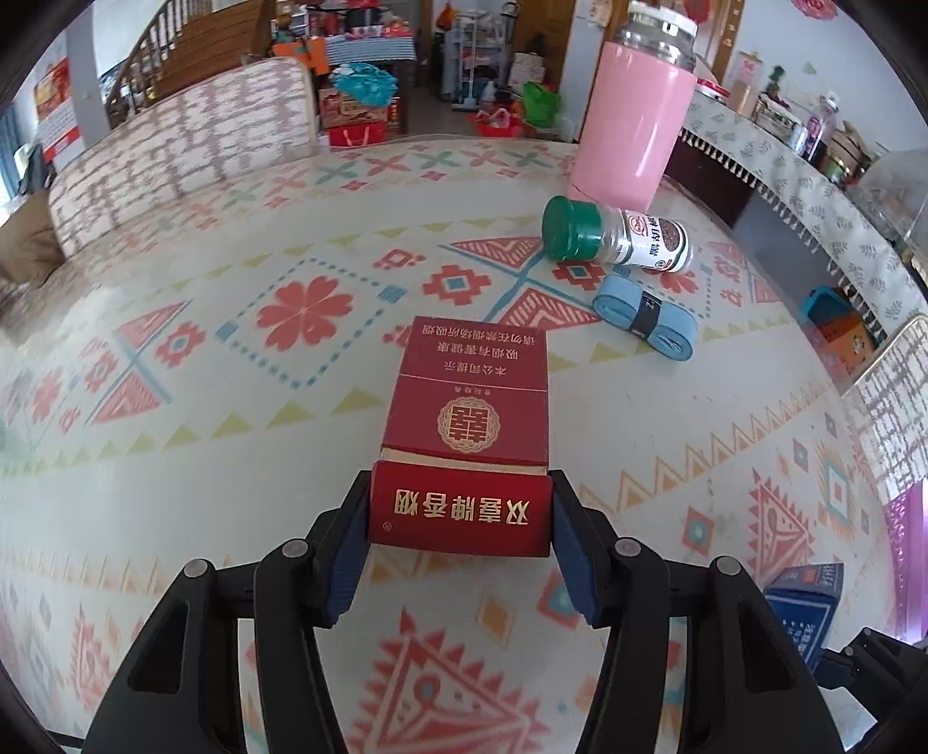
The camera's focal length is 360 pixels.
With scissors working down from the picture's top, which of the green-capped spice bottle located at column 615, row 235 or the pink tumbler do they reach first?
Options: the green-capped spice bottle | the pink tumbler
the pink tumbler
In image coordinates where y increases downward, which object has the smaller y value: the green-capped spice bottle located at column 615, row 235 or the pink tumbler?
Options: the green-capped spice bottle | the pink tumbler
the pink tumbler
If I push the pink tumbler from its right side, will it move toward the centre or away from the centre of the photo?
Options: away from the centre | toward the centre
toward the centre
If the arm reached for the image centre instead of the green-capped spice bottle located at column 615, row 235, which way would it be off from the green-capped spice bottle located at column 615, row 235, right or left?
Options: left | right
left
